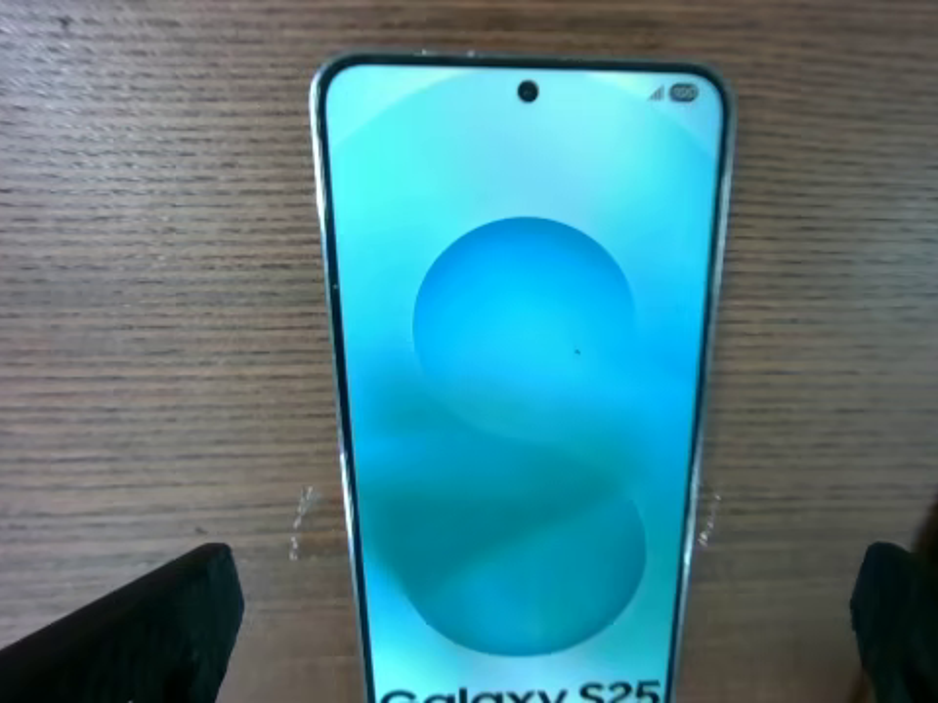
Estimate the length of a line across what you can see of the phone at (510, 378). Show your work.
True size ≈ 7.1 cm
Endpoints: (337, 378), (704, 378)
Apparent size = 704 − 337 = 367 px
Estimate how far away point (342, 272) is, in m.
0.112
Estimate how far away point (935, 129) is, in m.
0.126
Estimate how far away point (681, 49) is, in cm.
11.6
